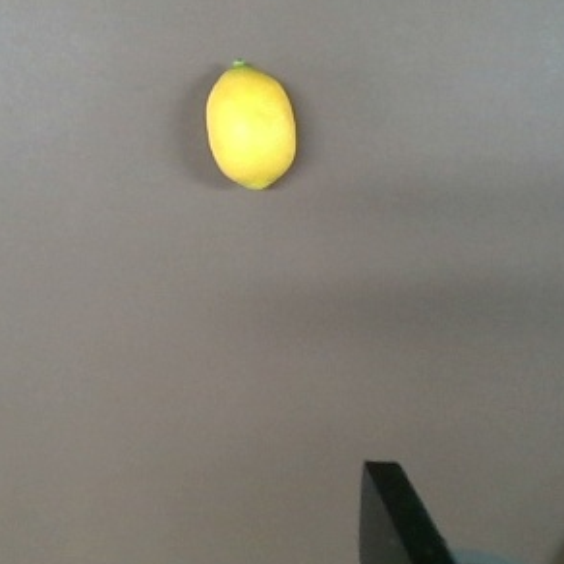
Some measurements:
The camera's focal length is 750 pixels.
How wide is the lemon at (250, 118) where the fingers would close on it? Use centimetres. 6 cm
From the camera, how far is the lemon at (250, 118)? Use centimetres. 52 cm
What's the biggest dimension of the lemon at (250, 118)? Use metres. 0.09 m
